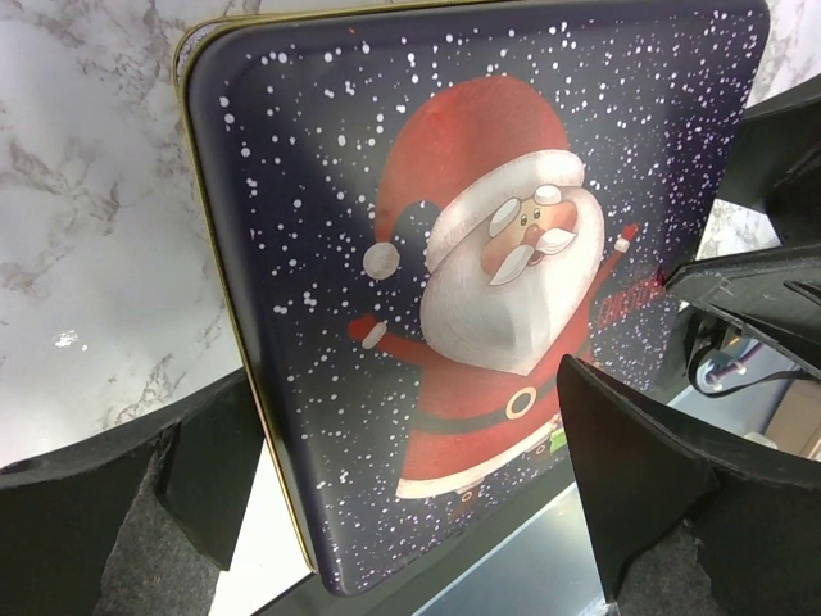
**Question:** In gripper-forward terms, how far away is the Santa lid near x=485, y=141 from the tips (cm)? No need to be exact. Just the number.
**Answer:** 2

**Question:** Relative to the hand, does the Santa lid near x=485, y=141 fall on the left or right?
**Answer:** right

